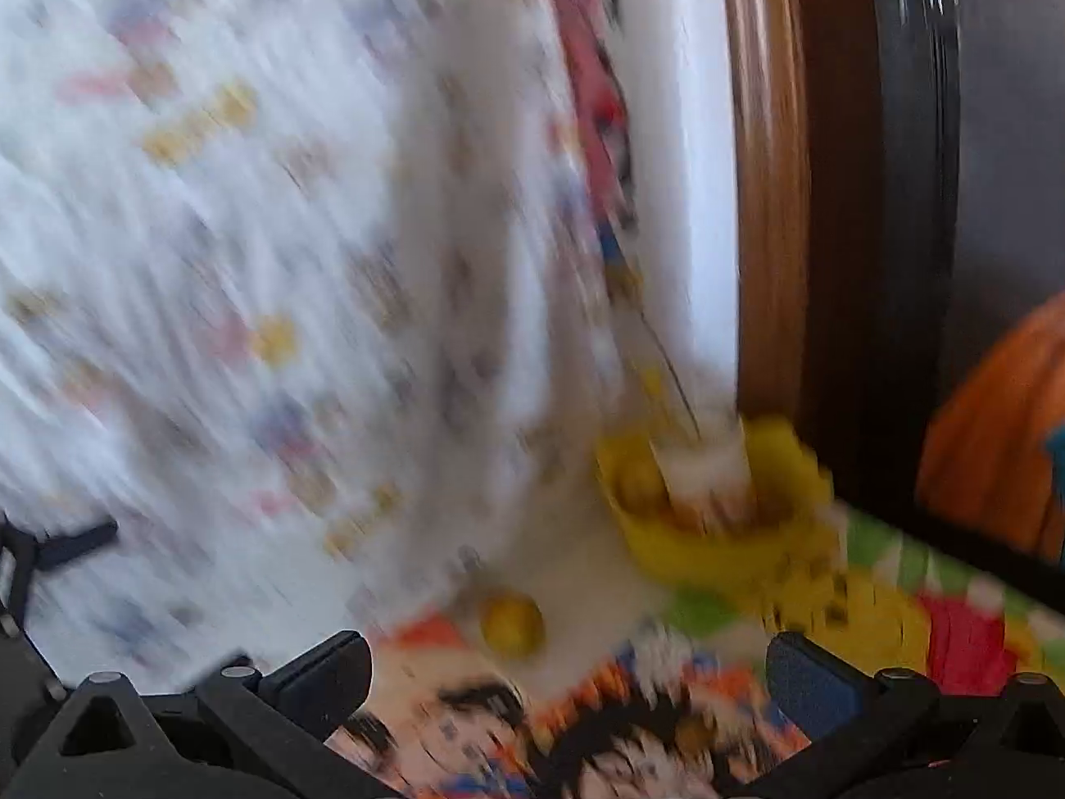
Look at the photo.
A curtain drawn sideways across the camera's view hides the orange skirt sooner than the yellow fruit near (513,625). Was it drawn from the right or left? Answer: Right.
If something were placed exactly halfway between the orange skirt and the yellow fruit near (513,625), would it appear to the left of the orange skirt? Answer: Yes.
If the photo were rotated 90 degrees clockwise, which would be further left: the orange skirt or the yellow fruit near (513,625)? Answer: The yellow fruit.
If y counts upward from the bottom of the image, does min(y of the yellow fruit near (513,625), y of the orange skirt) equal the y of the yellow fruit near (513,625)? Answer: Yes.
